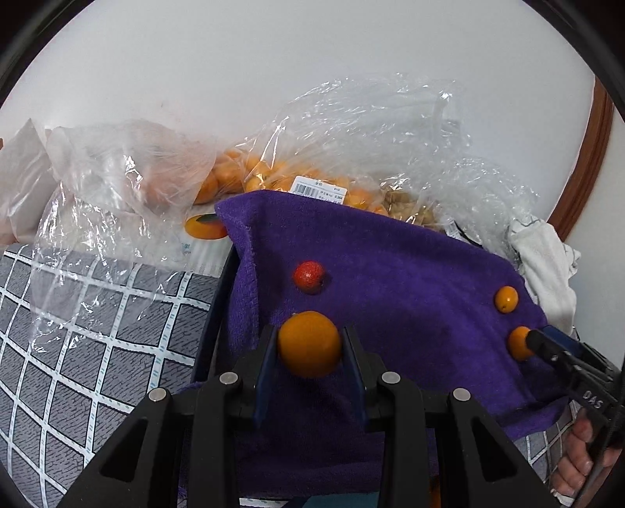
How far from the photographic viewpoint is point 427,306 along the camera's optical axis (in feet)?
0.63

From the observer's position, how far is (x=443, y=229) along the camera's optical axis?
0.824ft

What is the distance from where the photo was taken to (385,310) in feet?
0.58

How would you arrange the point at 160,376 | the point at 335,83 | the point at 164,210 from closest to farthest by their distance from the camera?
the point at 160,376, the point at 164,210, the point at 335,83

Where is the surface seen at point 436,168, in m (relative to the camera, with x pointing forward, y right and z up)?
(0.276, 0.177, 0.143)

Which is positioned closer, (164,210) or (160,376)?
(160,376)

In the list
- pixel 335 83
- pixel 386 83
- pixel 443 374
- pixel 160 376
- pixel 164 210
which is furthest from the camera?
pixel 386 83

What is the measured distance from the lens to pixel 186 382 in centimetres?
10.9

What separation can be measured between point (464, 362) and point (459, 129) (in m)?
0.33

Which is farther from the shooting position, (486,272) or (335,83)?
(486,272)

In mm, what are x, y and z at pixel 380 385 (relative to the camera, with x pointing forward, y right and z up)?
(73, 24, -39)

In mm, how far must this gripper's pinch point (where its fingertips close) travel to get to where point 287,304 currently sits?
37

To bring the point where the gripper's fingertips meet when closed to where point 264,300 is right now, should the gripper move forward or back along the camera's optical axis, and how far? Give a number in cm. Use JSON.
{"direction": "forward", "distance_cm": 2.4}

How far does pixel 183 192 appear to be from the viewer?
175 millimetres

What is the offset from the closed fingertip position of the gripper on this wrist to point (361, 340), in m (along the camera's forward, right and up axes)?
(0.025, 0.036, -0.012)

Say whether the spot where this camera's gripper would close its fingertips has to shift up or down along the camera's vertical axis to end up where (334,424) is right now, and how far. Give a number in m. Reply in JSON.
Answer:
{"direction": "down", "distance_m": 0.049}

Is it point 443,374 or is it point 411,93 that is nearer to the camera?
point 443,374

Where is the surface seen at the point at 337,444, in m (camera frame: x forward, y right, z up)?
(0.103, 0.015, -0.092)

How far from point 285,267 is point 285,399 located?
99 mm

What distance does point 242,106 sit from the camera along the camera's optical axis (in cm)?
25.8

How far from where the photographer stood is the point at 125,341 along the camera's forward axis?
0.11 meters

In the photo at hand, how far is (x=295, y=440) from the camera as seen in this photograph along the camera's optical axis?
0.10m

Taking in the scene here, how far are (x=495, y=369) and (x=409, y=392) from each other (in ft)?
0.56

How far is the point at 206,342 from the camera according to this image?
10.3cm

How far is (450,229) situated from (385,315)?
16.1 centimetres

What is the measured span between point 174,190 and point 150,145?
6.2cm

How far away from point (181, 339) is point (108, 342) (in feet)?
0.18
